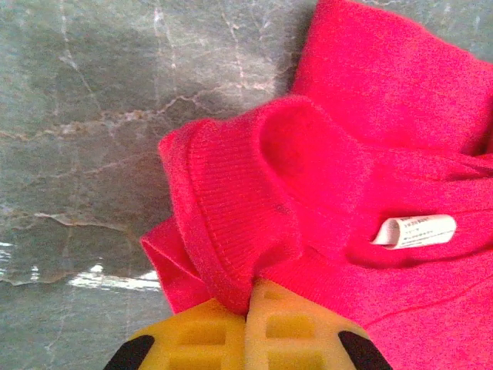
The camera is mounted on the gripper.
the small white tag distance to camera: 4.6 inches
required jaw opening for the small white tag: 0.5 inches
